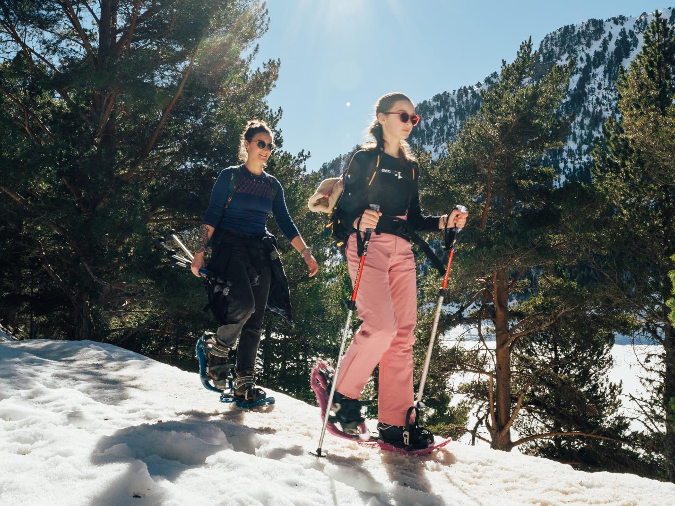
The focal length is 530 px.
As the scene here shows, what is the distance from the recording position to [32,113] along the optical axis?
11441 millimetres

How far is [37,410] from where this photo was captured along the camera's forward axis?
3.67m

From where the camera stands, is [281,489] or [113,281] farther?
[113,281]

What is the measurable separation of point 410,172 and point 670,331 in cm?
1167

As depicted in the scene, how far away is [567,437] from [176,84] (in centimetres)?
1334

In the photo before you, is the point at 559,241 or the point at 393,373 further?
the point at 559,241

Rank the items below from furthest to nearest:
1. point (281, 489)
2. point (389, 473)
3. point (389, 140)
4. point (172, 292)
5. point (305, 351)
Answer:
point (305, 351) → point (172, 292) → point (389, 140) → point (389, 473) → point (281, 489)

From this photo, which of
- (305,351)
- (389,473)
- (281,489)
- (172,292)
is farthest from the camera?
(305,351)

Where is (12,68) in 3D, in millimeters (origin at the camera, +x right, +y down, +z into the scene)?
(-7034, -4029, 11579)

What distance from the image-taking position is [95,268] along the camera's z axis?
11.2 metres

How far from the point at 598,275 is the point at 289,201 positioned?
26.8ft

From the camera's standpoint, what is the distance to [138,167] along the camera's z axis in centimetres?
1217

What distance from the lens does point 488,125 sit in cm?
1300

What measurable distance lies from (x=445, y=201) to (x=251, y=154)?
30.5ft

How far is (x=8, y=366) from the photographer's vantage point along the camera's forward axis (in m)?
5.08

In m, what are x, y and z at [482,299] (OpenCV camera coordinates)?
(4.00, 1.27, 14.33)

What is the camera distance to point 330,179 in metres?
4.01

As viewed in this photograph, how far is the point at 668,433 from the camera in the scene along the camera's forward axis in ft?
39.6

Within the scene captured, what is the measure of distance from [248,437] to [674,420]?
8.66 metres

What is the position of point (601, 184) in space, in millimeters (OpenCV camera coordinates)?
(6804, -1778, 13281)

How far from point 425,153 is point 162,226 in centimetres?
710

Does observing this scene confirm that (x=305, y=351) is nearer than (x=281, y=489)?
No

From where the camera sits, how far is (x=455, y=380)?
48.3 ft
